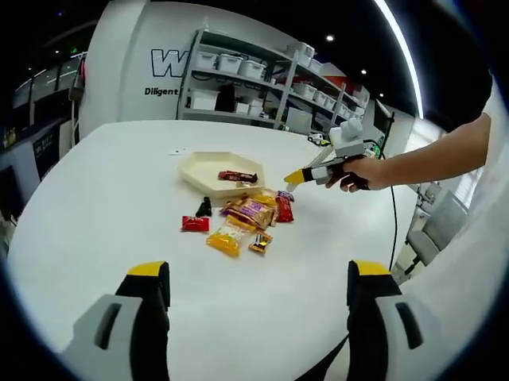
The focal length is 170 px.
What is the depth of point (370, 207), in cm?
49.4
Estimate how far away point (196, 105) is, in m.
1.907
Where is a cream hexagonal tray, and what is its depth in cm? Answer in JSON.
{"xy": [199, 168], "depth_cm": 41.9}
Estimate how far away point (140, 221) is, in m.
0.227
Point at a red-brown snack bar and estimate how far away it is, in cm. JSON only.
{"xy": [237, 176], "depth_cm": 40.4}
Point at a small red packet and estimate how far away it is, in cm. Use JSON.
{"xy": [195, 224], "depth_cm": 25.0}
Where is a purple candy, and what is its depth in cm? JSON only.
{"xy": [285, 194], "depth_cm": 40.6}
